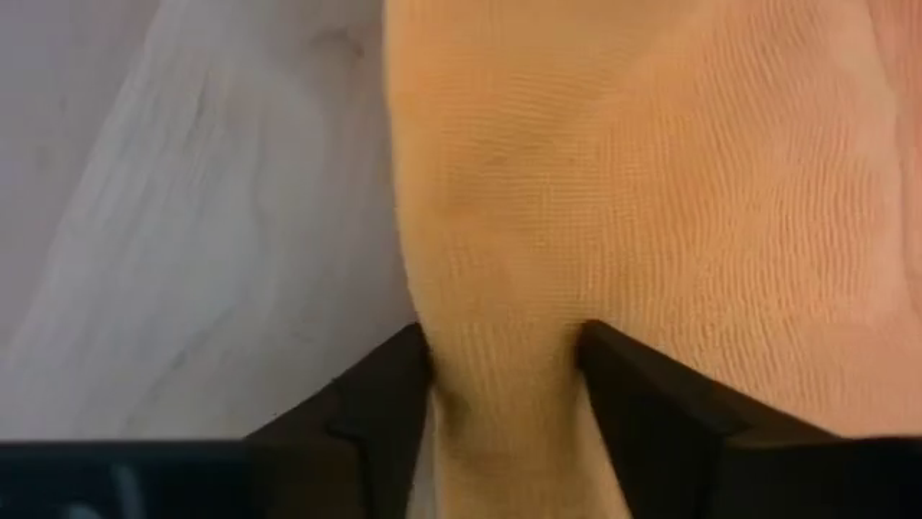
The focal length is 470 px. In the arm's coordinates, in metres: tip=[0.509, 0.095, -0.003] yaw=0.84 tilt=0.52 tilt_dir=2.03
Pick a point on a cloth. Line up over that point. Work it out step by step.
Cloth: pixel (504, 361)
Spot straight below the gripper: (507, 344)
Offset right in the picture ≈ -0.005 m
Offset up in the picture ≈ -0.003 m
Picture right, in the arm's axes = (cos(yaw), sin(yaw)) = (cos(0.84), sin(0.84)) = (0.667, 0.745)
Picture up, in the arm's axes = (-sin(yaw), cos(yaw)) = (-0.745, 0.667)
Move = offset right × picture right + offset up × picture up = -0.005 × (0.667, 0.745) + (-0.003) × (-0.745, 0.667) = (-0.001, -0.006) m
Goal = tip + move = (0.509, 0.095) + (-0.001, -0.006) = (0.508, 0.089) m
Length of the move = √((-0.001)² + (-0.006)²) = 0.006 m
Already lined up (within 0.02 m)? 0.006 < 0.02, so yes
